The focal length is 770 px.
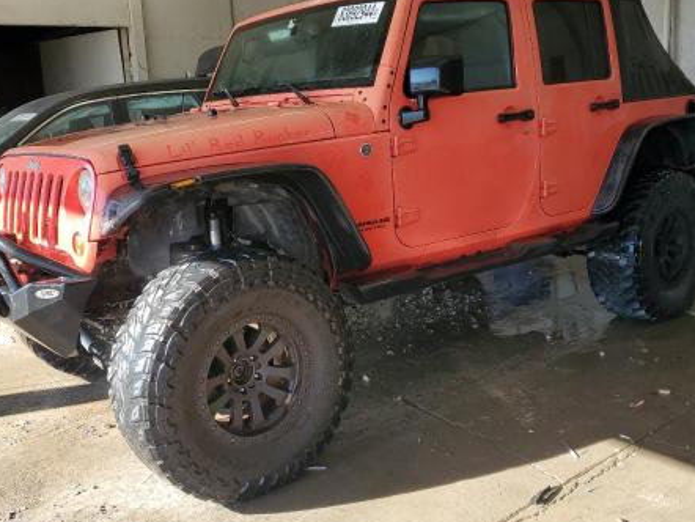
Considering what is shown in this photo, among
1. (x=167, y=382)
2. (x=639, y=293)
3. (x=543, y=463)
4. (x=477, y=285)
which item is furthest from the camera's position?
(x=477, y=285)

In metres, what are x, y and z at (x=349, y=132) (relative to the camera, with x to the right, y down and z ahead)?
(0.01, -0.53, 3.17)

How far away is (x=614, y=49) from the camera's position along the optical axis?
436cm

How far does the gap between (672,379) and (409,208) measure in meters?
1.60

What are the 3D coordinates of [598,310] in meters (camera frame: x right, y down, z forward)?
(1.62, 0.32, 5.03)

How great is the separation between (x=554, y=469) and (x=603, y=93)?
86.2 inches

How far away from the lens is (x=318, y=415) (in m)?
2.95

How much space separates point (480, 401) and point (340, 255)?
1074 millimetres

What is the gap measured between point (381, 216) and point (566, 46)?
160 centimetres

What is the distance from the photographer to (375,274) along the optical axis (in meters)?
3.44

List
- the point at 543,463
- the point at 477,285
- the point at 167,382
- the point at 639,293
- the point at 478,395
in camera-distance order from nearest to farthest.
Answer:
1. the point at 167,382
2. the point at 543,463
3. the point at 478,395
4. the point at 639,293
5. the point at 477,285

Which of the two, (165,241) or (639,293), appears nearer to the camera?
(165,241)

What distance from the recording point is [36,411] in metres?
3.84

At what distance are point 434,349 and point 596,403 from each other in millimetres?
1074

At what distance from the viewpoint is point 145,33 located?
34.2 ft

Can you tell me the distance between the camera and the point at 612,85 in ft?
14.1

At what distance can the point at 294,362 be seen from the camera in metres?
2.91

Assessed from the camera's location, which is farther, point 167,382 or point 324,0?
point 324,0

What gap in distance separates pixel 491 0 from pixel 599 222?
4.63 ft

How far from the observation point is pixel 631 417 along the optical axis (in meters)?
3.44

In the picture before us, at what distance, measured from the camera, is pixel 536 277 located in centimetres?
600

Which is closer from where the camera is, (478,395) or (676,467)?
(676,467)

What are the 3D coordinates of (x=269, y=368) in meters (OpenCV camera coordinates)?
(-0.29, 0.40, 2.86)
